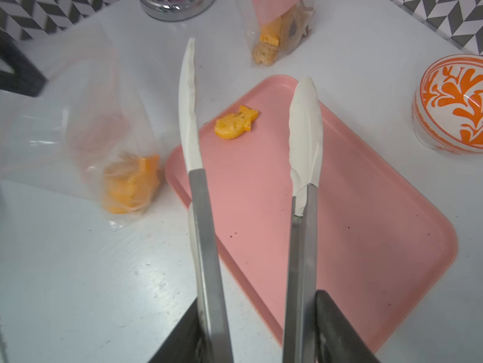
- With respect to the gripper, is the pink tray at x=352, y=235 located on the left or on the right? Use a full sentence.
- Horizontally, the pink tray is offset from the gripper to the right.
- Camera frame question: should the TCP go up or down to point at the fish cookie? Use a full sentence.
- To be aimed dead at the fish cookie, I should move in my camera view up.
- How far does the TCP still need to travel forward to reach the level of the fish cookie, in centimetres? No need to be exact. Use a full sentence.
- The forward distance from the fingertips along the gripper's pointing direction to the fish cookie is 23 cm.
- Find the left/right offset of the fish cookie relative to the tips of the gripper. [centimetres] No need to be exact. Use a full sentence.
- The side offset from the fingertips to the fish cookie works out to 2 cm left.
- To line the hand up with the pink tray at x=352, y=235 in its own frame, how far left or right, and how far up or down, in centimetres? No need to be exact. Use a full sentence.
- The alignment correction needed for the pink tray at x=352, y=235 in the gripper's own frame is 12 cm right and 6 cm down.
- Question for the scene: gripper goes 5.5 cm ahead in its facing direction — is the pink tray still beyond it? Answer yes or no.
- Yes
